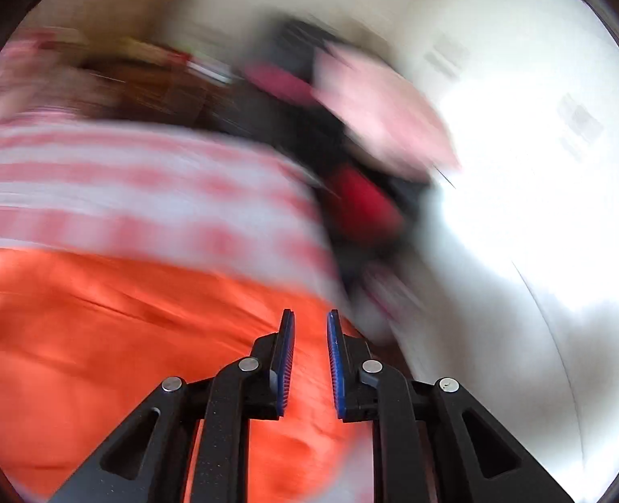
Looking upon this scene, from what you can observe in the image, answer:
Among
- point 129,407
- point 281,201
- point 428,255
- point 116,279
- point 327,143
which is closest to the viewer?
point 129,407

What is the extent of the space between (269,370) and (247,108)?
742 mm

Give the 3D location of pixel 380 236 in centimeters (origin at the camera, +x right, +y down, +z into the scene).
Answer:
(26.7, -5.6, 92.0)

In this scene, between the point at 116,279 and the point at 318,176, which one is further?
the point at 318,176

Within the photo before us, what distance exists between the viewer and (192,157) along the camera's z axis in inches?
14.11

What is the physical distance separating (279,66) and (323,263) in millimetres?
998

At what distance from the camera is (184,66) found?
799mm

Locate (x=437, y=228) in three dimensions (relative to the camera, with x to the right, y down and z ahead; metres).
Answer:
(0.561, -0.102, 0.989)

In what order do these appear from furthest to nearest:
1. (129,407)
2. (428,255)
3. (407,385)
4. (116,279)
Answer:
(428,255) > (116,279) > (129,407) > (407,385)

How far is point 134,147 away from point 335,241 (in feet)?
2.248

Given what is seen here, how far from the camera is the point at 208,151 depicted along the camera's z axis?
38.6 centimetres

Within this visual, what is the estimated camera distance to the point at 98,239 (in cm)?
19.7

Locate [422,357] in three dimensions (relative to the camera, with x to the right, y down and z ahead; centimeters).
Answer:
(52.1, 48.8, 99.6)

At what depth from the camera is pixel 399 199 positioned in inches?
37.29

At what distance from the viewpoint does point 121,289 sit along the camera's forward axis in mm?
167

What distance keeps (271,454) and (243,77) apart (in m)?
1.255

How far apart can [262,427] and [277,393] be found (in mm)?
124

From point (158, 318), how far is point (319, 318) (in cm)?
14.7

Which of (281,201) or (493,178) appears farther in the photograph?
(493,178)

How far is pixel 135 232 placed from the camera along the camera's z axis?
228 mm

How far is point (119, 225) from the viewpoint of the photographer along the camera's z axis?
0.221m

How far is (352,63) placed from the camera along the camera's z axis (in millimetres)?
759

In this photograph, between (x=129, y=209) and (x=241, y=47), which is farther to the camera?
(x=241, y=47)
